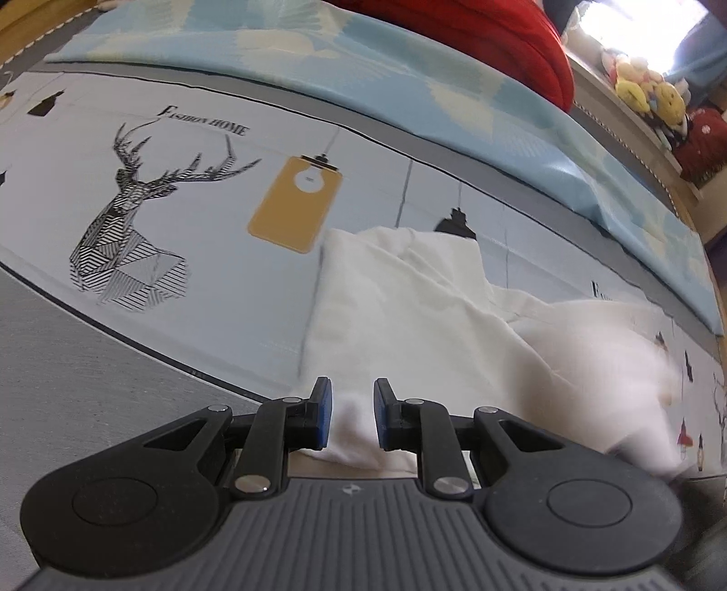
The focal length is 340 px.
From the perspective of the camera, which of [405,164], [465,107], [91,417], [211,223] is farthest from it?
[465,107]

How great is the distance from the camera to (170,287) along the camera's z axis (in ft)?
0.787

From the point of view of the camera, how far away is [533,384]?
0.239 m

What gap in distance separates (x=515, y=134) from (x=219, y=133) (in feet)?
1.452

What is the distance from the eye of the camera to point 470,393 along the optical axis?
236 mm

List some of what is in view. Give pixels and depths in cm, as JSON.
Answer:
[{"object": "red cushion", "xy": [500, 41], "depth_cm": 41.5}, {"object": "bed", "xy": [204, 282], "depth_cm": 25.0}, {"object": "white garment", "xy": [409, 318], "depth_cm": 25.9}]

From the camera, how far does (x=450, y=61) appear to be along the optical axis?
460 mm

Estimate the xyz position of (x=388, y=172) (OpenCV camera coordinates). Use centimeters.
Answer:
(3.7, -15.0, 36.5)

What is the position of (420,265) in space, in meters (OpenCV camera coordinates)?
(0.054, -0.033, 0.280)

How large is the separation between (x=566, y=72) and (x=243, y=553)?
0.742m

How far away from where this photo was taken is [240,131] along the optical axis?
33.1cm

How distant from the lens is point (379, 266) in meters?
0.267

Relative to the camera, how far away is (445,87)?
0.457 metres

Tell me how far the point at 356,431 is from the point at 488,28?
0.629 metres

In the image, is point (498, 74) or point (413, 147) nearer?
point (413, 147)

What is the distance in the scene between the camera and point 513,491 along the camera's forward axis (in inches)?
2.15

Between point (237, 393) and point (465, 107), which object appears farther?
point (465, 107)

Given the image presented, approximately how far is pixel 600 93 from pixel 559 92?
627 mm
